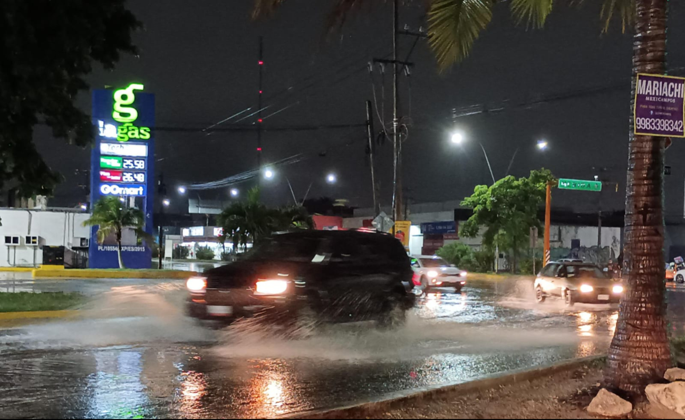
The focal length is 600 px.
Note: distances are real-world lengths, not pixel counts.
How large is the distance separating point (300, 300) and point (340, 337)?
120cm

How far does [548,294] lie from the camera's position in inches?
717

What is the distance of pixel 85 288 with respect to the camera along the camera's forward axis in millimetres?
20219

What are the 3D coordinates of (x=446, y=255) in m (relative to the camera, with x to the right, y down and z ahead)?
(6.84, 2.97, 39.72)

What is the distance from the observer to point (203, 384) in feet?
21.6

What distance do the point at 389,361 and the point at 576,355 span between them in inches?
110

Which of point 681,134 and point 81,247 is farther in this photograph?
point 81,247

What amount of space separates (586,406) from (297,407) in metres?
2.65

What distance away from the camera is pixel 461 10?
7.44 metres

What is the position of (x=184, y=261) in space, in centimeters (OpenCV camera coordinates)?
(-1440, 468, 5494)

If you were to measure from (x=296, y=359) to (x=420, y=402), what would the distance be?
113 inches

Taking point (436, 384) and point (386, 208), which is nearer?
point (436, 384)

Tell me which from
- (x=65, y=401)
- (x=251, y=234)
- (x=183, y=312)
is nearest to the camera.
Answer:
(x=65, y=401)

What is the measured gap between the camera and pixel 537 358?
8.42 m

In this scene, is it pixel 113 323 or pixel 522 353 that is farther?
pixel 113 323

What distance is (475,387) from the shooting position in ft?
19.5

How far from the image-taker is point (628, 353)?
598 centimetres

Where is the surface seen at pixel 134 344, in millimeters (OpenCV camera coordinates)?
(-3130, 2030, 9094)

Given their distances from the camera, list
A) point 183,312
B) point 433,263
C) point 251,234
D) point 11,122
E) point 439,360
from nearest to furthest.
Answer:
1. point 439,360
2. point 183,312
3. point 11,122
4. point 433,263
5. point 251,234

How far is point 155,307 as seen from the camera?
14.1 metres

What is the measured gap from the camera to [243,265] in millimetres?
9477

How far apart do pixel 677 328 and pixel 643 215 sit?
7556mm

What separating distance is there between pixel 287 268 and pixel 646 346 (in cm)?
490
